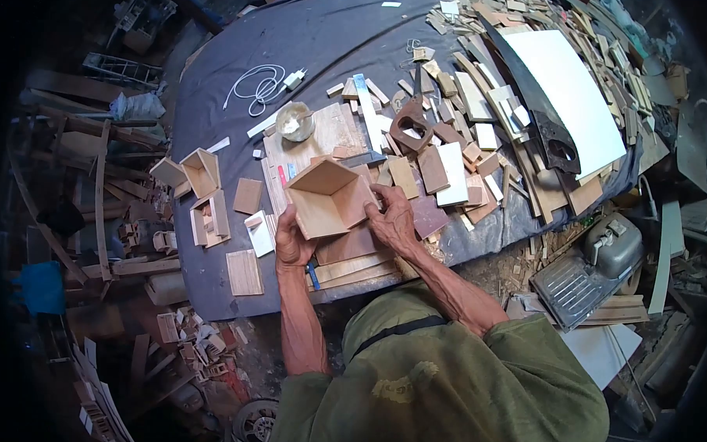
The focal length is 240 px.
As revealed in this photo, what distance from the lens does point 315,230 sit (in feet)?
1.216

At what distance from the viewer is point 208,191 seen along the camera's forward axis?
655 mm

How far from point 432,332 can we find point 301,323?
21.7 centimetres

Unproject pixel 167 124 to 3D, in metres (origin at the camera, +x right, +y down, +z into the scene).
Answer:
(-2.330, -1.169, 2.121)

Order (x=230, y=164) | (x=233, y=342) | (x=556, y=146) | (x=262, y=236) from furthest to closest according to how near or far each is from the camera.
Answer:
1. (x=233, y=342)
2. (x=230, y=164)
3. (x=262, y=236)
4. (x=556, y=146)

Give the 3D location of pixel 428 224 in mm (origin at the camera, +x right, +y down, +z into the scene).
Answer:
(157, 9, 484)

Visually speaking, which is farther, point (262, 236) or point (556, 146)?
point (262, 236)

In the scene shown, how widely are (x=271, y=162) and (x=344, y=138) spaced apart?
19.8 cm

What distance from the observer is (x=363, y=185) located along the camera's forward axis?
0.466 metres

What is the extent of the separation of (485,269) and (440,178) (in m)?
0.965

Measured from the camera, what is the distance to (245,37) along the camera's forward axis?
2.293 feet

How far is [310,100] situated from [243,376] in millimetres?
2183

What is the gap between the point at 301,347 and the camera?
1.161ft

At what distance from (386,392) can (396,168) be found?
407 mm

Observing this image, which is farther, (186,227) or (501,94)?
(186,227)

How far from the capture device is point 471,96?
46.8 centimetres

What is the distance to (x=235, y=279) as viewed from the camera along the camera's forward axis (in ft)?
1.985

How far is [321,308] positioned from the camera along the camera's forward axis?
4.540 feet

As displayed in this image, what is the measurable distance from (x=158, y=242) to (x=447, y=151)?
2248 mm

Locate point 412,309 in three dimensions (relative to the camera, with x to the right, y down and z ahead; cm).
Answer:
(10.8, 16.4, 41.3)

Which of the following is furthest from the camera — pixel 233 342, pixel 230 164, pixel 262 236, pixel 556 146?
pixel 233 342

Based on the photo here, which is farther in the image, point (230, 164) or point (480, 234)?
point (230, 164)

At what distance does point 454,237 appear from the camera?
0.504m
